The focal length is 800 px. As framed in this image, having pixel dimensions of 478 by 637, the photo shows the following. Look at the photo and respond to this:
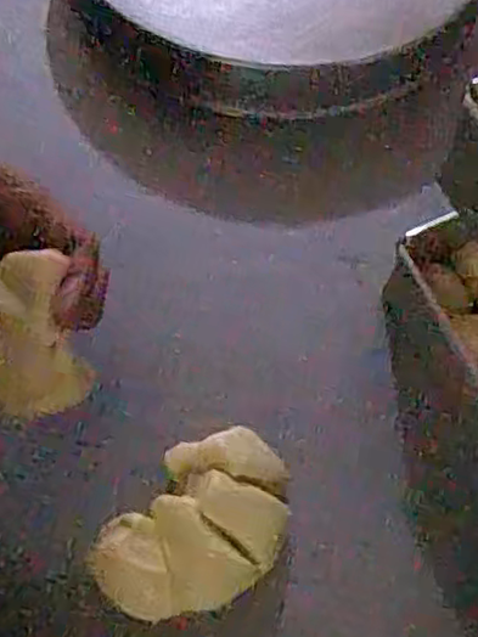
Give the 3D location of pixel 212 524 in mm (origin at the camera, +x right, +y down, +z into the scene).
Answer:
(-12, 96, 389)

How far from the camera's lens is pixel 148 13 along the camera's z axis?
0.492 m

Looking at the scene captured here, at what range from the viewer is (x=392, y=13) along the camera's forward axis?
490mm

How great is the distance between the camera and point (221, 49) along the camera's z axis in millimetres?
481

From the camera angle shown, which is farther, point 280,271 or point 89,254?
point 280,271

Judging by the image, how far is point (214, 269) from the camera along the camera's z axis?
0.469 meters

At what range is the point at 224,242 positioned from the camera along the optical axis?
18.80 inches

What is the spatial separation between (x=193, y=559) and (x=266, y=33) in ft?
1.016

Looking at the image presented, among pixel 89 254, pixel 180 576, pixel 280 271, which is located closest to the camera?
pixel 89 254

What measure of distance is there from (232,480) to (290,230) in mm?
159

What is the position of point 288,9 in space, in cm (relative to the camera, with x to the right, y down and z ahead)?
(3.2, -19.7, 49.2)

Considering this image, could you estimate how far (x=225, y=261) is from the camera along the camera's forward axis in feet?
1.546

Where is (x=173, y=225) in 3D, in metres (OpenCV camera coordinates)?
(-0.040, -0.057, 0.484)

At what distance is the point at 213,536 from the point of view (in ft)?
1.273

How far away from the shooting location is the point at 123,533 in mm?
392

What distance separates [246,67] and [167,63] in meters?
0.053

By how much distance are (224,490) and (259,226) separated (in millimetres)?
165

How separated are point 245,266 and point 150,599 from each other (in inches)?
7.27

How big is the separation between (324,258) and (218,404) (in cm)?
10.8

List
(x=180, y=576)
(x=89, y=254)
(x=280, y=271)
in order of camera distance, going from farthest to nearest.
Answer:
(x=280, y=271)
(x=180, y=576)
(x=89, y=254)

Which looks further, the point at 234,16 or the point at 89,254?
the point at 234,16

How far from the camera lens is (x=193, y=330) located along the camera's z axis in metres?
0.454

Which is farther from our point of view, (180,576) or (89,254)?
(180,576)
